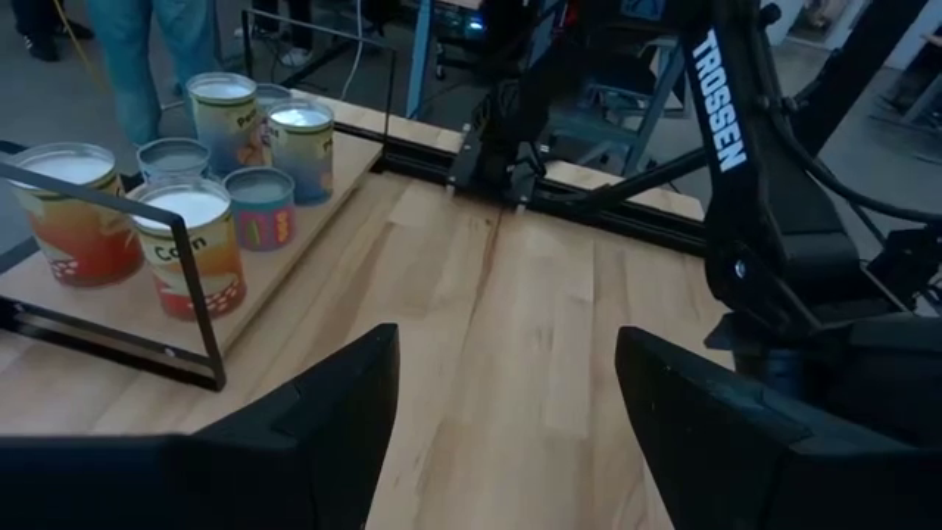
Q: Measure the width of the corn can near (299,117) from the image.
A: Somewhere near 6.0 cm.
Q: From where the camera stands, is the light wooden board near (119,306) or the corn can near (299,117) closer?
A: The closer one is the light wooden board.
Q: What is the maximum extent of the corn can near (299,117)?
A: Roughly 11.0 cm.
